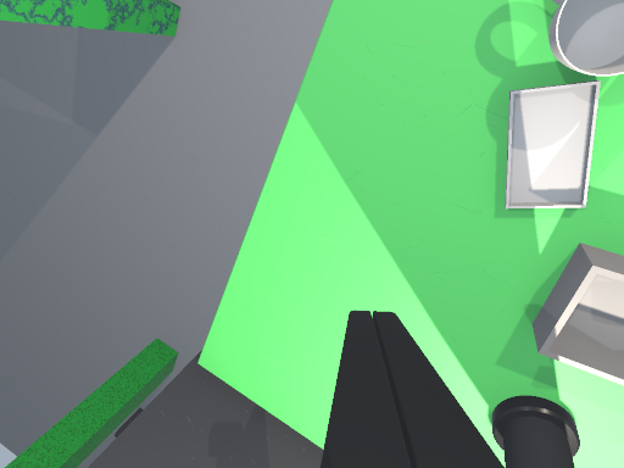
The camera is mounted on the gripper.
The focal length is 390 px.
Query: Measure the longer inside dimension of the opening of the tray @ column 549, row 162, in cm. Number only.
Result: 10.3
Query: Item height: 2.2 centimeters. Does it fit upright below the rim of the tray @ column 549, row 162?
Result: no
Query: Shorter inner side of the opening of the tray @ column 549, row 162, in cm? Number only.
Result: 6.0
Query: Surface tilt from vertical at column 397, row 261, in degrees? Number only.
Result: 90
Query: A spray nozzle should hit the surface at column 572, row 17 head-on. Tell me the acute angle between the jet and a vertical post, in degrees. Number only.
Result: 0
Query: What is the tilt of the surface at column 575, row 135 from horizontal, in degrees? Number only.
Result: 0
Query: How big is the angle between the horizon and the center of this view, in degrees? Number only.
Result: 58
